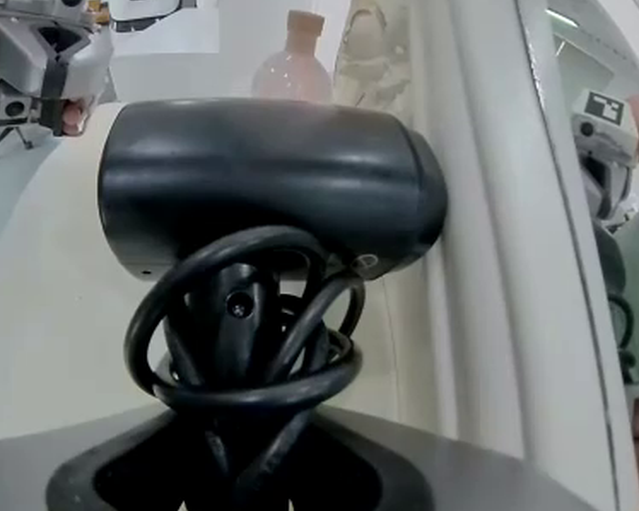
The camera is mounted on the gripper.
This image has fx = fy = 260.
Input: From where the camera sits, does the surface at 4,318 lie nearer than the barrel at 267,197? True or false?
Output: False
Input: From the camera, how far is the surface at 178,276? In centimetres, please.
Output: 6.5 centimetres
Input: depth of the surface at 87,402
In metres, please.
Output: 0.133 metres
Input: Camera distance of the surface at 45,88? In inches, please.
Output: 3.0 inches
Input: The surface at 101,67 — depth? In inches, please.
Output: 4.3 inches
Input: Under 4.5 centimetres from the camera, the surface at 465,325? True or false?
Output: False
